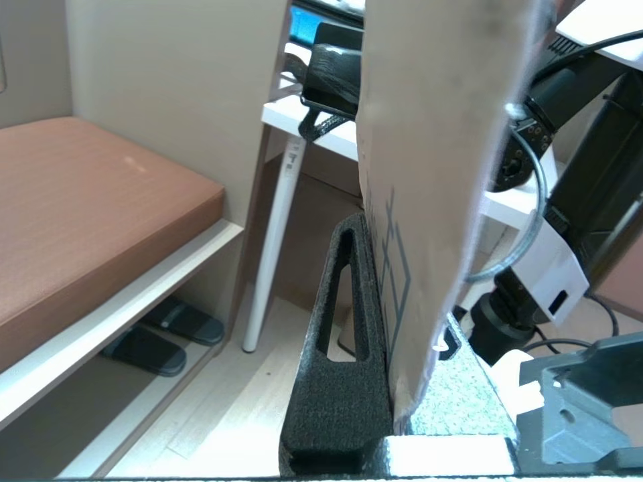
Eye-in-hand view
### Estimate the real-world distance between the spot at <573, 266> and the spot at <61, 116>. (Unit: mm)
1102 mm

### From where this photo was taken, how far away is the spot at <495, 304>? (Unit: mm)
Depth: 537 mm.

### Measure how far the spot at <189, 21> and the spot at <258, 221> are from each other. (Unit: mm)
That's roughly 446 mm.

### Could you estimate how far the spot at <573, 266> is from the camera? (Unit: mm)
Roughly 436 mm from the viewpoint.

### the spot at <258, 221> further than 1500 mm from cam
No

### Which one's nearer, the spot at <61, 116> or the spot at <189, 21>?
The spot at <189, 21> is nearer the lens.

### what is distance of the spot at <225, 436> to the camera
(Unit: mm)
I'd say 1039 mm.

